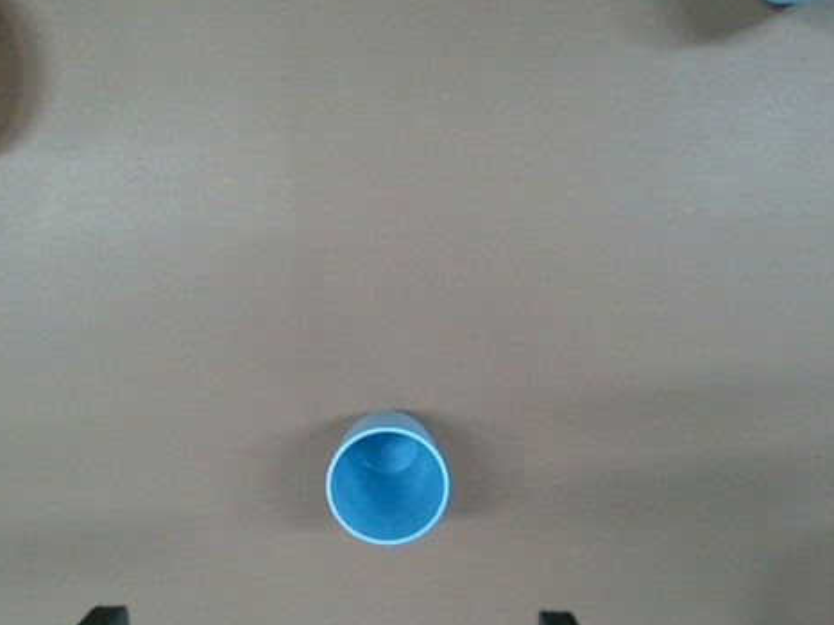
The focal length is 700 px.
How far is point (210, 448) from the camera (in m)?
0.545
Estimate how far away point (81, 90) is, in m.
0.500
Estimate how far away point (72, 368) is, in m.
0.535
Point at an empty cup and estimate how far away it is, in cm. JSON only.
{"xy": [385, 477], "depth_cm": 54.0}
